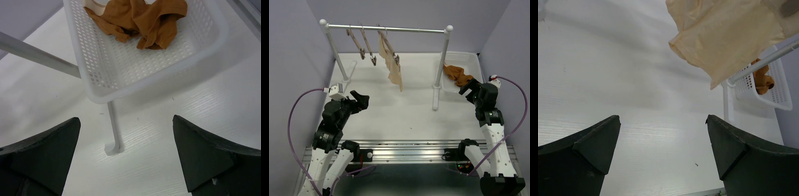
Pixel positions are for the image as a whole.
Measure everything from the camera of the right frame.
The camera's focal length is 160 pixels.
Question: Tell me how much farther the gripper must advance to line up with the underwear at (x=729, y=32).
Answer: 199 mm ahead.

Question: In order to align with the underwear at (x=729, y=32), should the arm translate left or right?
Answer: The answer is right.

